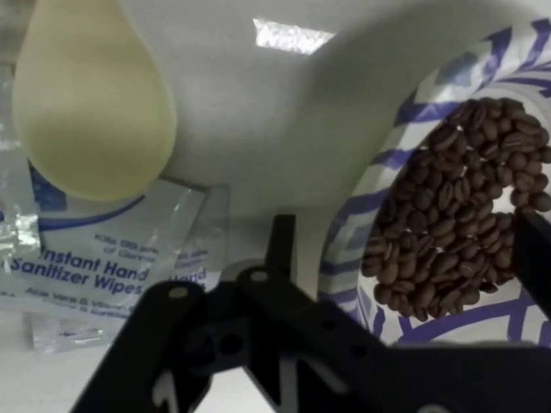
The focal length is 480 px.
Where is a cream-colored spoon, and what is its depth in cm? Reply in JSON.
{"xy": [94, 106], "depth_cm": 11.7}
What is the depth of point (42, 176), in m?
0.124
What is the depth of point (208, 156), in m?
0.144
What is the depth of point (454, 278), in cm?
20.6
